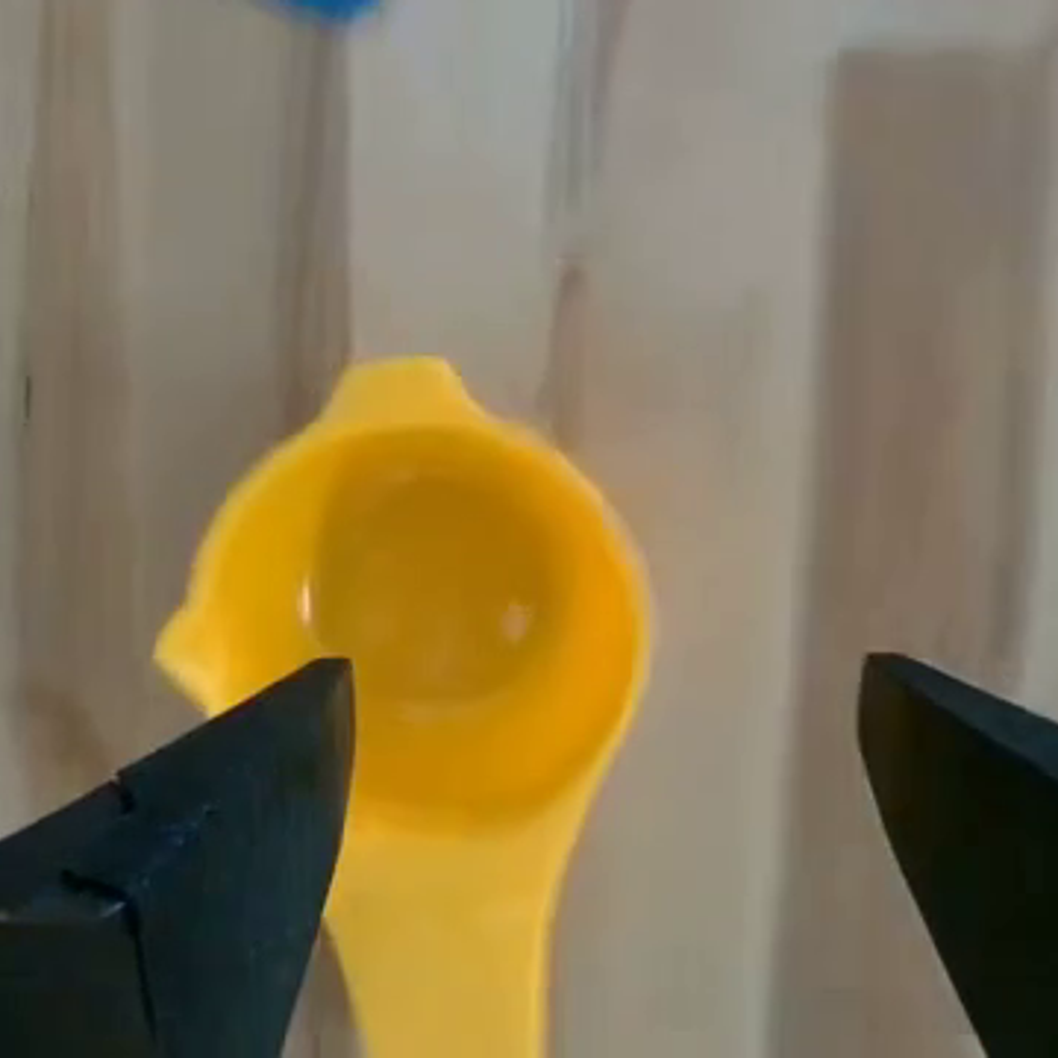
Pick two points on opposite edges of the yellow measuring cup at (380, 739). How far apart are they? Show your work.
True span ≈ 9.4 cm
Edge pixels: (329, 938), (471, 395)
Apparent span = √((471 - 329)² + (938 - 395)²) = 561 px
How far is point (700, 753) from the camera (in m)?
0.194
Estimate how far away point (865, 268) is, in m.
0.178
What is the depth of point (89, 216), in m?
0.181
